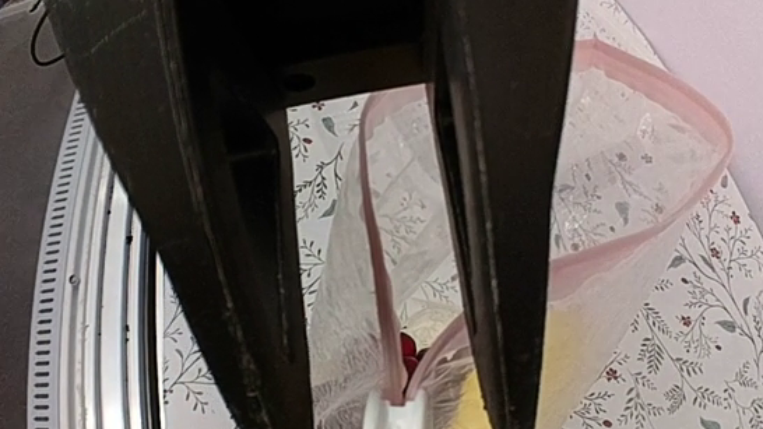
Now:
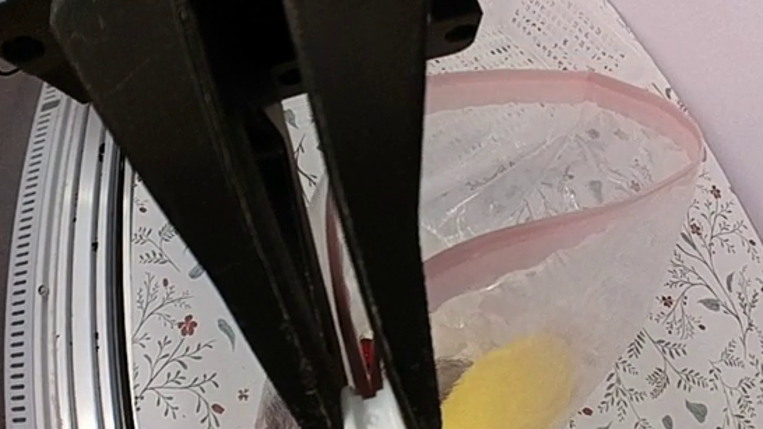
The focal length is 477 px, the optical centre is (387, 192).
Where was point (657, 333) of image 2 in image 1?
[676, 351]
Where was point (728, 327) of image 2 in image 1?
[743, 349]
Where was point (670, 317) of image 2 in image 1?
[688, 337]
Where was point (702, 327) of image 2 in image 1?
[718, 347]
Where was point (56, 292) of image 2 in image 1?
[87, 282]
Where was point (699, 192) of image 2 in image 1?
[719, 217]
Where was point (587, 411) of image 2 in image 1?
[607, 423]
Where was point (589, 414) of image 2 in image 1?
[608, 426]
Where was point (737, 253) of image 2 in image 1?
[753, 278]
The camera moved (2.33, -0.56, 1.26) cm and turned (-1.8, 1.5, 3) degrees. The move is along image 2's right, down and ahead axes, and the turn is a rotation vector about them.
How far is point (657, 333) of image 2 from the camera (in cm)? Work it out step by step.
Same point in image 1: (676, 351)
Lens distortion: too large to triangulate
Estimated depth ≈ 40.4 cm
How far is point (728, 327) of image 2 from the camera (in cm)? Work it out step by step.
Same point in image 1: (743, 349)
Lens distortion: too large to triangulate
Estimated depth ≈ 40.6 cm
